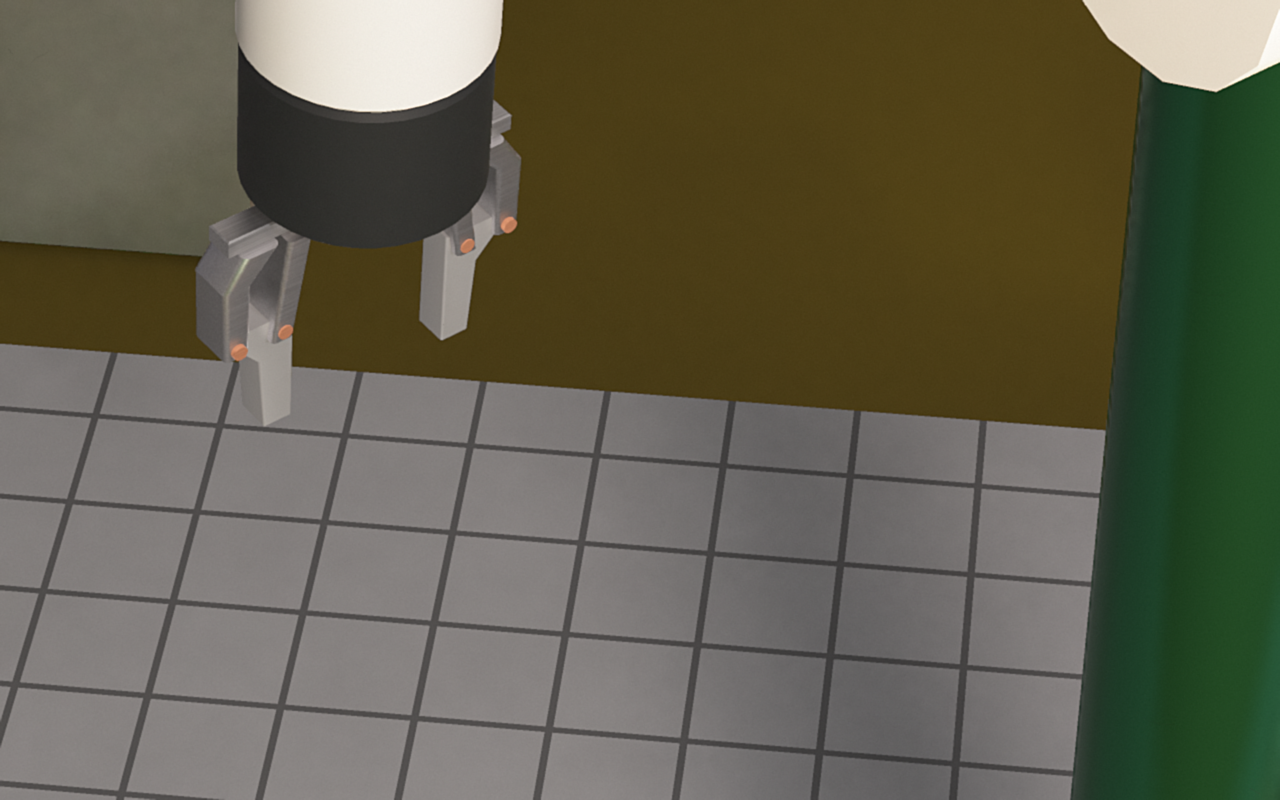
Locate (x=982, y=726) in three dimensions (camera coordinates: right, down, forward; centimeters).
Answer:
(10.8, 10.3, 142.7)

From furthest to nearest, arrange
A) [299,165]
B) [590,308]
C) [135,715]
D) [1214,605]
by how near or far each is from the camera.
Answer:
[590,308]
[135,715]
[299,165]
[1214,605]

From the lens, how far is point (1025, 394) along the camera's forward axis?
8.238 feet

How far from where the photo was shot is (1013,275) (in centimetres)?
258.7

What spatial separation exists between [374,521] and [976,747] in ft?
0.718

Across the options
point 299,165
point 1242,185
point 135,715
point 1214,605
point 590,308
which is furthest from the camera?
point 590,308

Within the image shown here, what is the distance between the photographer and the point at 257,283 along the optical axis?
1.232m

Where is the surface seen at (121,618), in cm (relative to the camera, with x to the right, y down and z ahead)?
(-16.8, 7.1, 146.0)

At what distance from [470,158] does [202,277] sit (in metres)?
0.081

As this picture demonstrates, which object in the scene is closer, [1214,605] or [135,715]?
[1214,605]

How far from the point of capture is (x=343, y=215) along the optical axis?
1.196 metres

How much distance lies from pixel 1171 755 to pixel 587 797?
477 mm

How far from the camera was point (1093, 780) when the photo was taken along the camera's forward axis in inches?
38.18

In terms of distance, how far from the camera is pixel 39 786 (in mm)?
1405

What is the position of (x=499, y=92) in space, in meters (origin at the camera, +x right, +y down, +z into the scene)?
(-0.084, -0.185, 2.710)

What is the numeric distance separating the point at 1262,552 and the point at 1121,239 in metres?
1.718

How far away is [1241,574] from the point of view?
2.979 feet

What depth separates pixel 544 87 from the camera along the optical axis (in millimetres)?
2714

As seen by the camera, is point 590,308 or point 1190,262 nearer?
point 1190,262

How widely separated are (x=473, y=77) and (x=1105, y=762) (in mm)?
307

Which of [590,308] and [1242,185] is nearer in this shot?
[1242,185]

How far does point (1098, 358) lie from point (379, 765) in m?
1.180

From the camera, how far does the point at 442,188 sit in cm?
119.9
